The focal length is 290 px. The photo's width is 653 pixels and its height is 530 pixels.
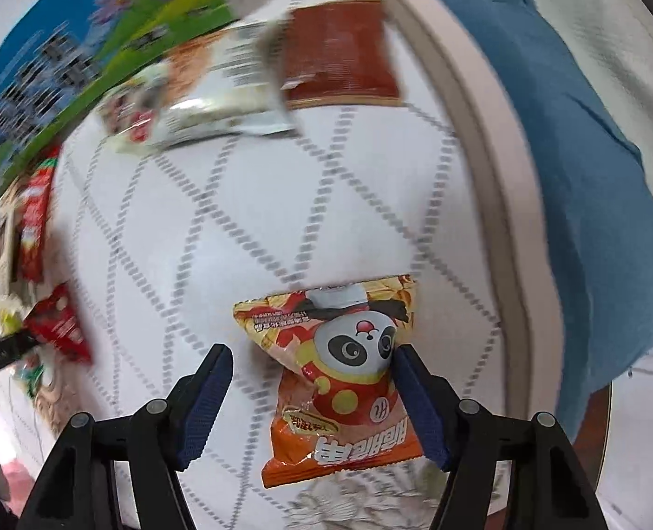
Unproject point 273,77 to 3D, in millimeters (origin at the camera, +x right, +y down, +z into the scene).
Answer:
(-25, -92, 117)

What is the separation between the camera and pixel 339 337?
9.9cm

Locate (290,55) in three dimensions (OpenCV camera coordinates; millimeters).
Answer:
(-17, -108, 118)

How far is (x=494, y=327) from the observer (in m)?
0.114

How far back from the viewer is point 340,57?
0.117m

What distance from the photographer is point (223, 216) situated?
0.122 m

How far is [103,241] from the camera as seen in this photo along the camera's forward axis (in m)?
0.131

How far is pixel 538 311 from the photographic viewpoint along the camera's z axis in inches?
4.63

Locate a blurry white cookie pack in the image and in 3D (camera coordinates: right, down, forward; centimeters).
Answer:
(202,94), at (-6.1, -8.7, 11.7)

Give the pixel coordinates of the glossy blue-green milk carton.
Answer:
(58, 66)

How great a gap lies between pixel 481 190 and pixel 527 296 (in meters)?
0.058

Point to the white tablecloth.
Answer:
(230, 201)

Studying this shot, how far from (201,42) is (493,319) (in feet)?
0.692

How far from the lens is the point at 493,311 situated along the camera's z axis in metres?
0.114

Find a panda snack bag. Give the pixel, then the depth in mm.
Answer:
(341, 377), 96 mm

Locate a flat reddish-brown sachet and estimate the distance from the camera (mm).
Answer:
(341, 52), 117 mm

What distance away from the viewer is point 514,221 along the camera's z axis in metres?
0.119

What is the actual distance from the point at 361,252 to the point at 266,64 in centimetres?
10.5

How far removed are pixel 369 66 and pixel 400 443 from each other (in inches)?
6.91
